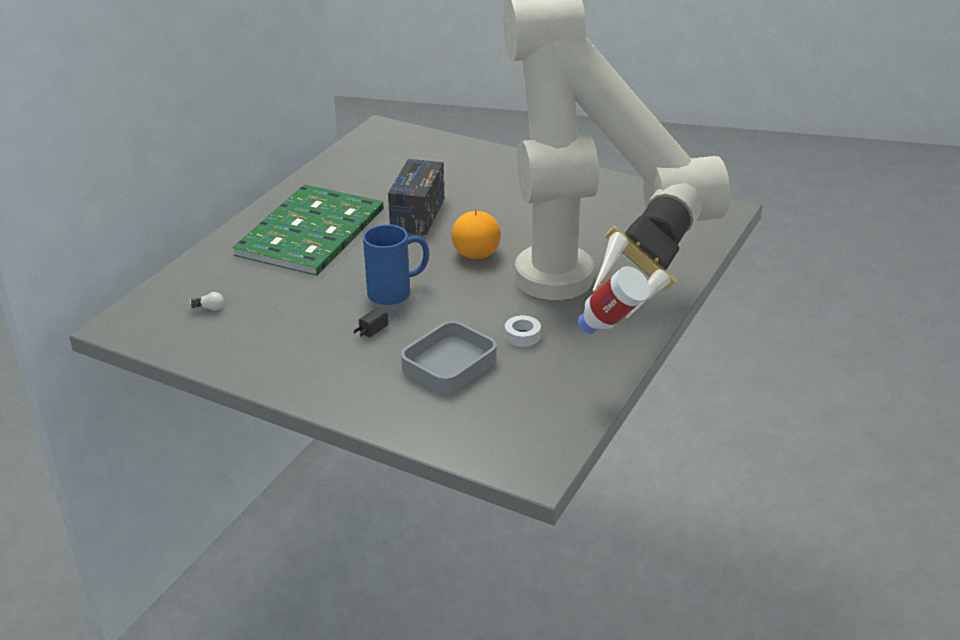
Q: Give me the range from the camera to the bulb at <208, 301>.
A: 1.84 m
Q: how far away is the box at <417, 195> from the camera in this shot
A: 2.00 m
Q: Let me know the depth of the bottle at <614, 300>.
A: 1.56 m
